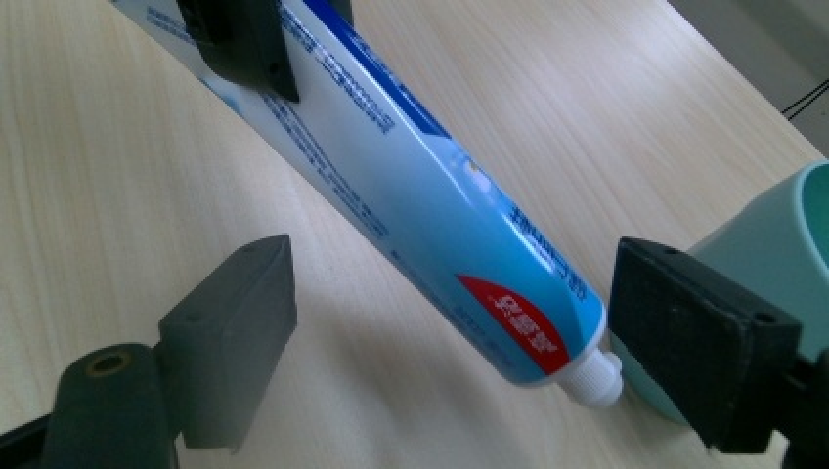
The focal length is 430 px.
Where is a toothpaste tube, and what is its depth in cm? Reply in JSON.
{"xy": [358, 135], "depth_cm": 10.3}
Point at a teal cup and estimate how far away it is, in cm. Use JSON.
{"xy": [767, 249], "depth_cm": 13.5}
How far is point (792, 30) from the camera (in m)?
1.118
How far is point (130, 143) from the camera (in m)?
0.198
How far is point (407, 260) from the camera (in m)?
0.114
